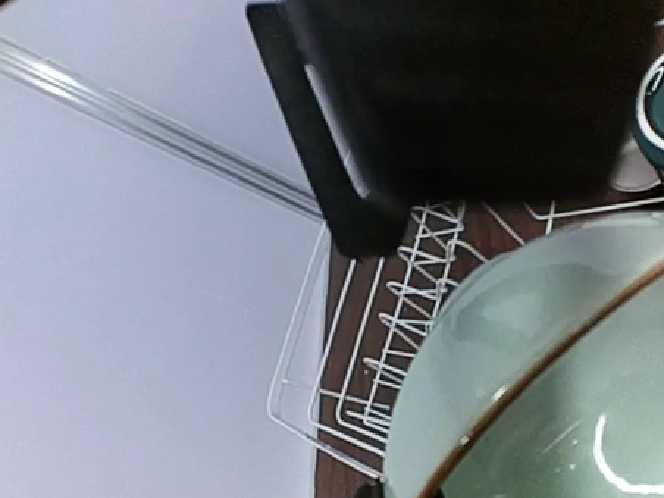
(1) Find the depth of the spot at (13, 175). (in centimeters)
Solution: About 54.4 centimeters.
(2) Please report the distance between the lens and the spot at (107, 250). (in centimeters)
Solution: About 57.4 centimeters.
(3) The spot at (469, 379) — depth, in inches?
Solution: About 2.8 inches.
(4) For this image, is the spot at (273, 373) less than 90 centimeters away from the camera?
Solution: Yes.
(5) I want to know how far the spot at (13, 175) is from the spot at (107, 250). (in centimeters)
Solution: About 16.4 centimeters.
